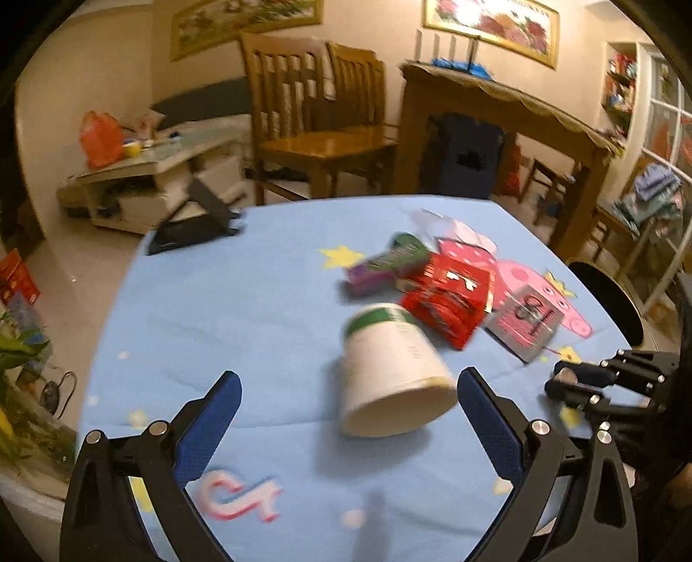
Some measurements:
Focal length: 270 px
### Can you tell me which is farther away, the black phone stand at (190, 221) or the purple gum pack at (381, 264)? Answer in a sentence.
Of the black phone stand at (190, 221) and the purple gum pack at (381, 264), the one with the larger depth is the black phone stand.

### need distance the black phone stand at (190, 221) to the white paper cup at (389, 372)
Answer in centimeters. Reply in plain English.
Straight-line distance, the black phone stand at (190, 221) to the white paper cup at (389, 372): 33.7 cm.

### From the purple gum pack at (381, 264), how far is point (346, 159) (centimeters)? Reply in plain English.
Straight-line distance, the purple gum pack at (381, 264) to point (346, 159): 65.5 cm.

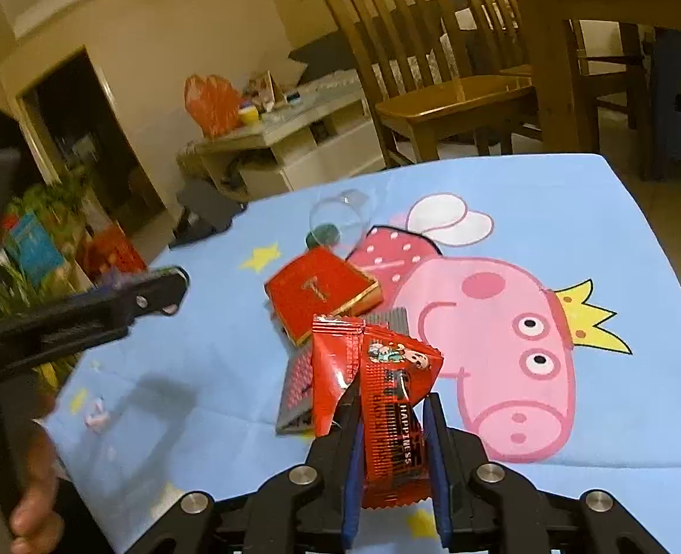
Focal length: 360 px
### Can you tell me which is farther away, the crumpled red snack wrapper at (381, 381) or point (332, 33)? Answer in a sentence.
Of the crumpled red snack wrapper at (381, 381) and point (332, 33), the one with the larger depth is point (332, 33).

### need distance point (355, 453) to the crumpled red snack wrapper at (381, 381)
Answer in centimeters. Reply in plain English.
Straight-line distance, point (355, 453) to the crumpled red snack wrapper at (381, 381): 3.0 cm.

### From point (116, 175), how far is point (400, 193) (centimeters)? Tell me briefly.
Straight-line distance, point (116, 175) to point (400, 193): 355.1 cm.

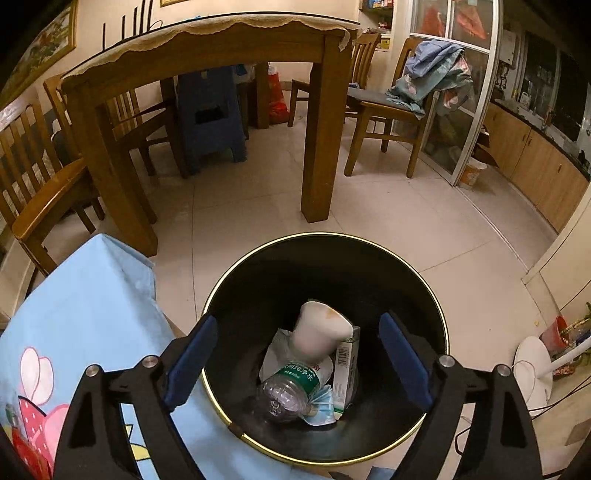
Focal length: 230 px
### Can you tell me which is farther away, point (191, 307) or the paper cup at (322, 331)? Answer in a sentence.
Of point (191, 307) and the paper cup at (322, 331), the one with the larger depth is point (191, 307).

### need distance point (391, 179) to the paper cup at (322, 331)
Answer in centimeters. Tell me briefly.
Straight-line distance, point (391, 179) to the paper cup at (322, 331): 119.0 cm.

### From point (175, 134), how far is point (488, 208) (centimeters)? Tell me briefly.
Straight-line distance, point (175, 134) to point (488, 208): 201.3 cm.

